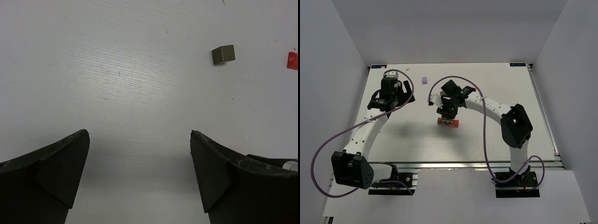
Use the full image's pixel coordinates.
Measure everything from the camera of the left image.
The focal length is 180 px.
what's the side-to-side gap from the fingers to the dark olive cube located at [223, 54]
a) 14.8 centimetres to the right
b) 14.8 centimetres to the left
a
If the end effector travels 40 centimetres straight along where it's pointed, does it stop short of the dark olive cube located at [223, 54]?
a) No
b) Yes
a
